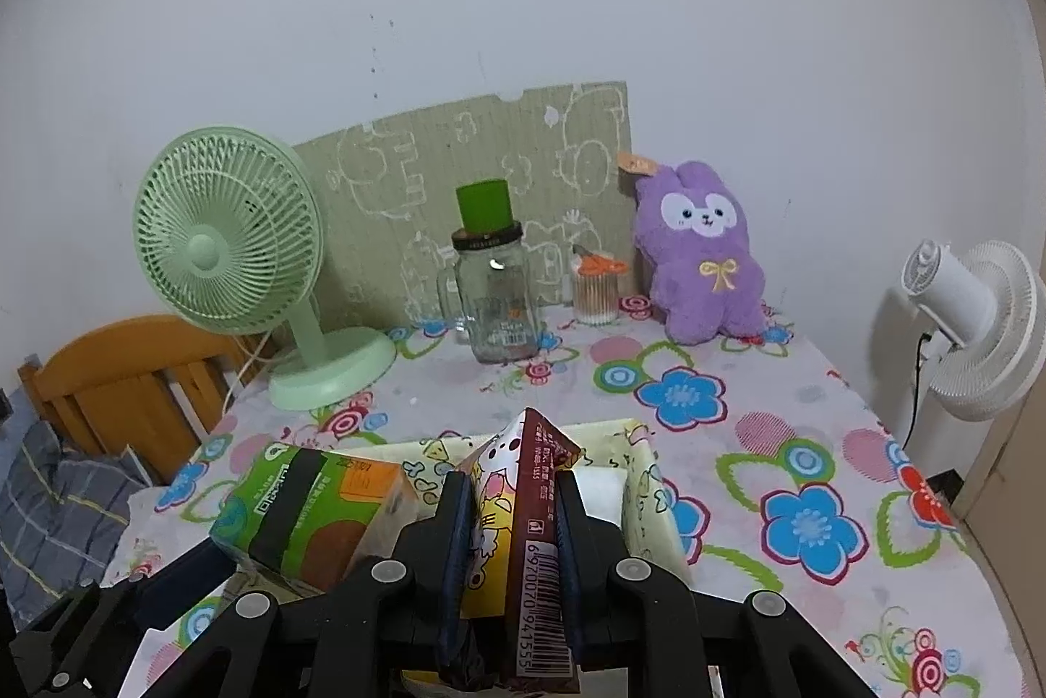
Q: To line the green fan up vertically with the green lid in the picture, must the green fan slide to the right? Format: JSON
A: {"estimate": "yes"}
Q: From the camera's view, does putting your hand on the right side of the green lid and pushing move the green lid toward the green fan? Format: JSON
A: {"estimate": "yes"}
